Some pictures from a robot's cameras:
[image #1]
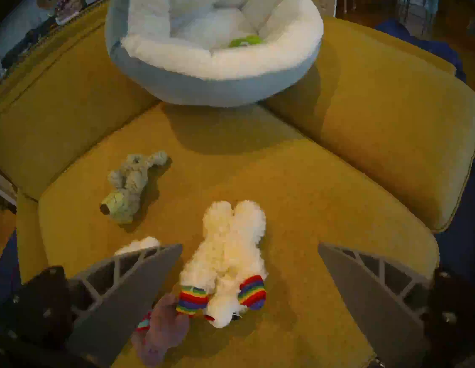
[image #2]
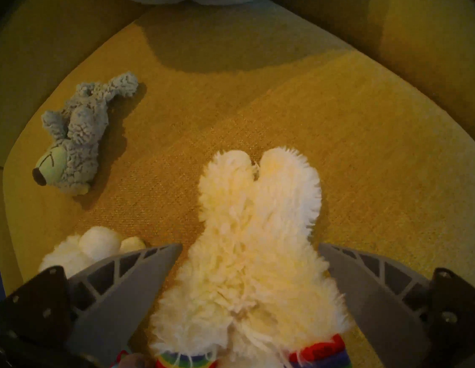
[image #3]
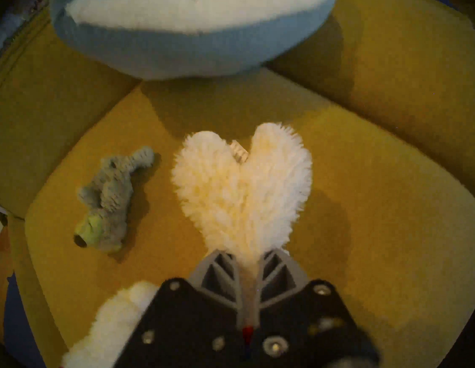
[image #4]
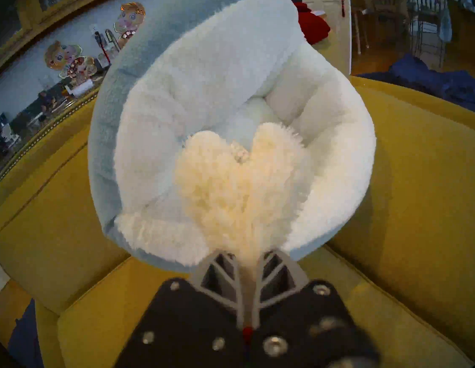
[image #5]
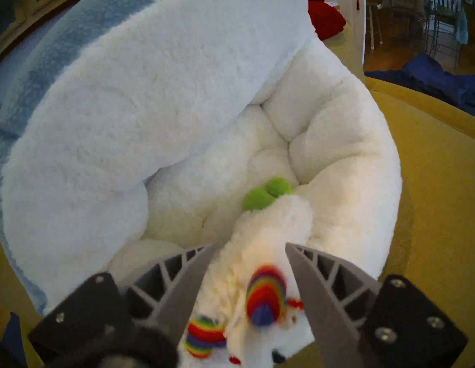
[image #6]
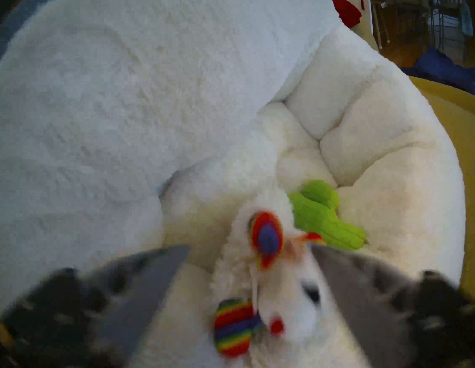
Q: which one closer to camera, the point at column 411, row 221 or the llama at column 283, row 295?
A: llama at column 283, row 295
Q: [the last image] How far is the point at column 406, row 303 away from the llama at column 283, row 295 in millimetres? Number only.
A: 68
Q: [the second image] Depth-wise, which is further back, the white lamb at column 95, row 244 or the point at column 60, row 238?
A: point at column 60, row 238
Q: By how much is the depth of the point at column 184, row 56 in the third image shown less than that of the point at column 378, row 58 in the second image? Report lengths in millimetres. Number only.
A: 42
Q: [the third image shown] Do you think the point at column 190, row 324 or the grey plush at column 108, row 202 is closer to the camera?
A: point at column 190, row 324
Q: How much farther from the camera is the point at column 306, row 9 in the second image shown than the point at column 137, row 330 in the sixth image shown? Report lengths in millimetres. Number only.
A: 215
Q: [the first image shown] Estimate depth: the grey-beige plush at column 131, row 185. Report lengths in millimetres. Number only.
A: 325
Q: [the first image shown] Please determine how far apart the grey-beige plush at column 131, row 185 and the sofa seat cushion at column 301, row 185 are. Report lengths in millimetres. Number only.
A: 277
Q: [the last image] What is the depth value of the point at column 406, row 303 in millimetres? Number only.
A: 53
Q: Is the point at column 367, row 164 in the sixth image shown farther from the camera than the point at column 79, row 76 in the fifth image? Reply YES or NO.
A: YES
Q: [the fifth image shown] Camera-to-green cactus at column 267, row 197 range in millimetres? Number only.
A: 268
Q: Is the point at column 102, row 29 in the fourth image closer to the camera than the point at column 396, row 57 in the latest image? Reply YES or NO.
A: YES
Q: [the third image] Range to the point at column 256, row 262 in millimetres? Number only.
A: 105
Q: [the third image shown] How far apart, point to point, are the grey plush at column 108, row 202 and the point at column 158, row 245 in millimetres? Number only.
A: 77
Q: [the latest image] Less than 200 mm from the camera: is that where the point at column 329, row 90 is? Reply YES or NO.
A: NO
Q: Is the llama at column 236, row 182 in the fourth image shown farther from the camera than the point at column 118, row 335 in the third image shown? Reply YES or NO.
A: NO
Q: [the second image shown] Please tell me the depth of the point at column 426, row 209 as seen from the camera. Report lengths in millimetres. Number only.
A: 143
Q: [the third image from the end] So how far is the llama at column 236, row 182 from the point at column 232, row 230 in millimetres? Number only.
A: 26
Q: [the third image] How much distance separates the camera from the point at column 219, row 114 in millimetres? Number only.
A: 302
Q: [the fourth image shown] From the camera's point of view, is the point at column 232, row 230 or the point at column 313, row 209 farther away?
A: point at column 313, row 209
